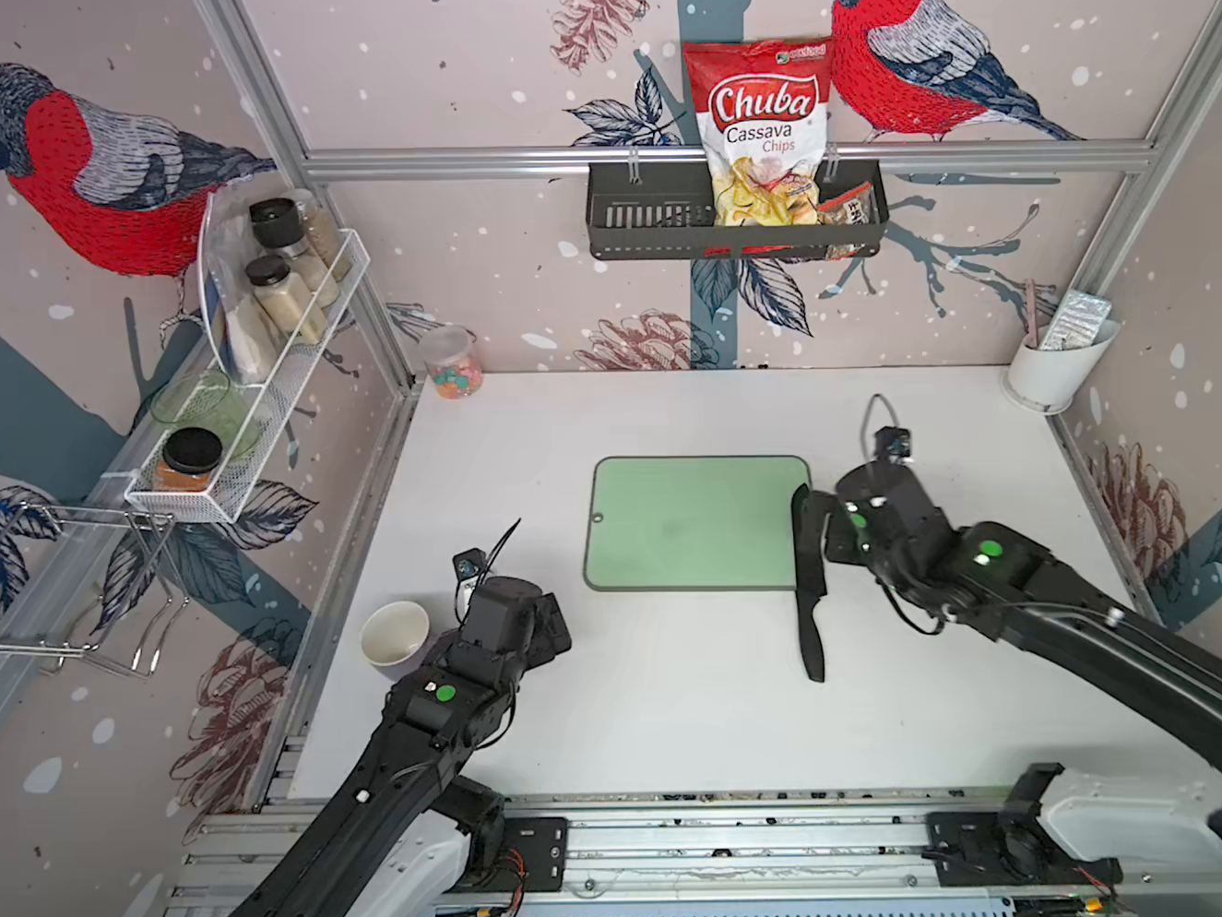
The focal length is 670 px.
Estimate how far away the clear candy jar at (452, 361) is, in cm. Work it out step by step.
Opposite edges: (444, 323), (459, 399)
Actual span ≈ 13.5 cm
Span in pixels = √((459 - 444)² + (399 - 323)²) = 77 px
Distance = focal length × actual span / span in pixels = 670 × 13.5 / 77 = 117.5 cm
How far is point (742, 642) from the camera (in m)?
0.889
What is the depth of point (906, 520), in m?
0.560
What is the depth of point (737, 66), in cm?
79.3
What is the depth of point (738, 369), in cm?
128.2
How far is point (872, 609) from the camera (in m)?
0.929
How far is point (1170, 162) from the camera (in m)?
0.930
